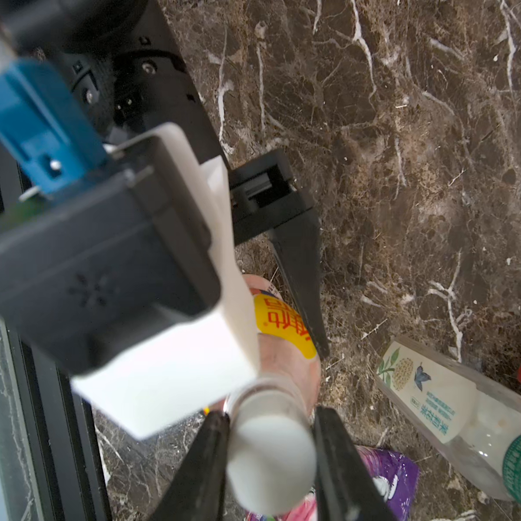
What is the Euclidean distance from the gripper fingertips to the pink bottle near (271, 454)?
About 1.0 centimetres.
